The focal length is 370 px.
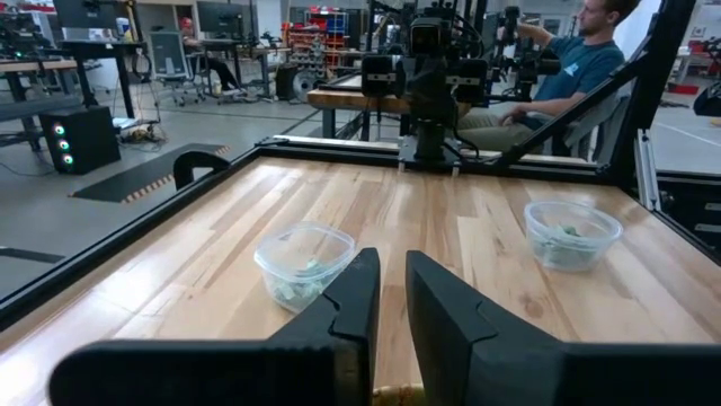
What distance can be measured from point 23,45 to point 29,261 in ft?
7.325

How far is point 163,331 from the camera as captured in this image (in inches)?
13.01

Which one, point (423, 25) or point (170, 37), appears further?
point (170, 37)

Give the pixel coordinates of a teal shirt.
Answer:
(563, 56)

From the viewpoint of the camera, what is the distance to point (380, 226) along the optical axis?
52.8 cm

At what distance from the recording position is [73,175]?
3.030 meters

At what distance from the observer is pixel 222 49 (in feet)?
15.625

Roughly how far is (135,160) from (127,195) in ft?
2.915

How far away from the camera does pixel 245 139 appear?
3689 mm

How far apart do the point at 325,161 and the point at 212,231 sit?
13.16 inches

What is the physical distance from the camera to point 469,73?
0.534 m

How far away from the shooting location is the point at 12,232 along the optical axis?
217.9 cm

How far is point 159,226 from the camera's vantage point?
50.7cm

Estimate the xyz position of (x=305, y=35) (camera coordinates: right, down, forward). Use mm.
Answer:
(-715, -2126, 4523)

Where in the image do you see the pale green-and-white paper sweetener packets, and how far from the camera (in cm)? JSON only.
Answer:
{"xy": [302, 288], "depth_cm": 35.7}

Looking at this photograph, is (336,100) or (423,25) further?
(336,100)

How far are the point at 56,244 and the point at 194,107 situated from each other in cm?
338.4

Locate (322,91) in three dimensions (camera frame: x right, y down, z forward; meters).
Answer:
(-0.161, -0.454, 1.446)

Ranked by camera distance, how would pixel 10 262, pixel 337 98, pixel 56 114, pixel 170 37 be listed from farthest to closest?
1. pixel 170 37
2. pixel 56 114
3. pixel 10 262
4. pixel 337 98
